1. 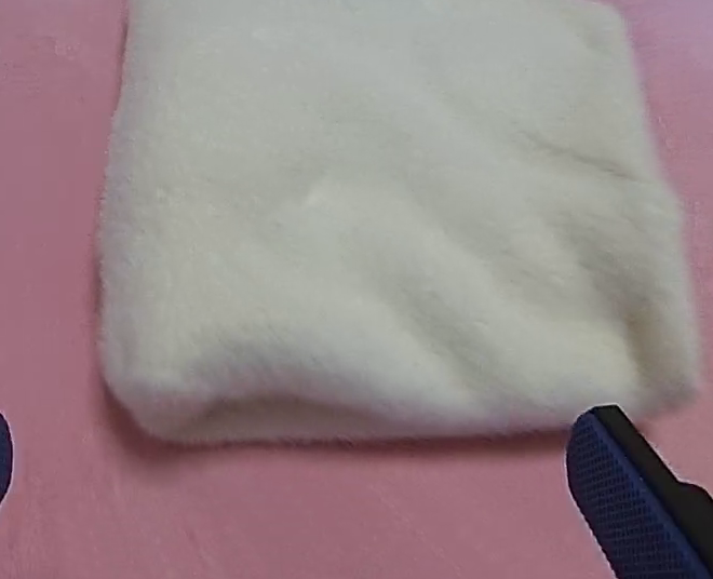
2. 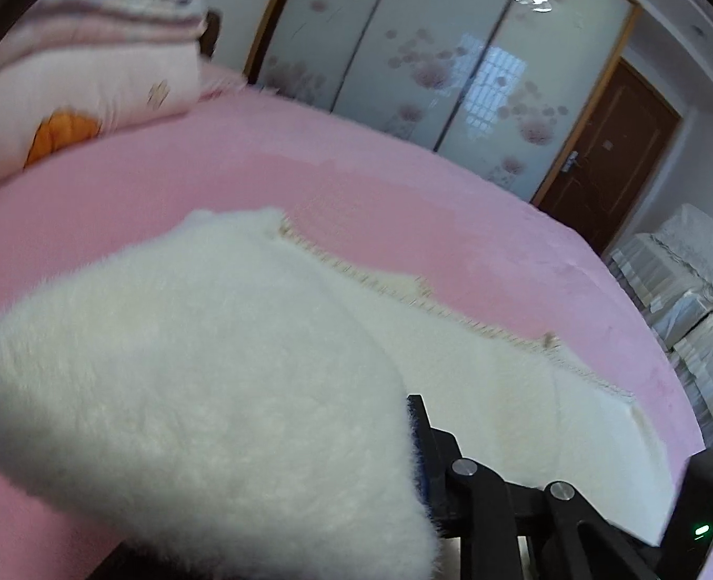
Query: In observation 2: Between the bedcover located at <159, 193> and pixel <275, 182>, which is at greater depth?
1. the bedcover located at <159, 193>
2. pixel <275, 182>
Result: 2. pixel <275, 182>
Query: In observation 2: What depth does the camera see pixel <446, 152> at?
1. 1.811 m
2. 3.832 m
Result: 1. 1.811 m
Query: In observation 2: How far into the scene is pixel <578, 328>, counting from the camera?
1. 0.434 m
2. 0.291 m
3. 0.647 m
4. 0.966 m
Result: 1. 0.434 m
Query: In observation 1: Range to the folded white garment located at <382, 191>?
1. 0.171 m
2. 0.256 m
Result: 2. 0.256 m
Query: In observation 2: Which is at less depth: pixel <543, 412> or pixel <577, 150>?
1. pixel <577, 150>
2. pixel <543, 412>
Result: 2. pixel <543, 412>
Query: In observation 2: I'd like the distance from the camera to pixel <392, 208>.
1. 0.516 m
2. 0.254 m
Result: 1. 0.516 m
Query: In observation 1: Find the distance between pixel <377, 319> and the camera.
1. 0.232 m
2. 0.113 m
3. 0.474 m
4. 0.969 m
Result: 1. 0.232 m
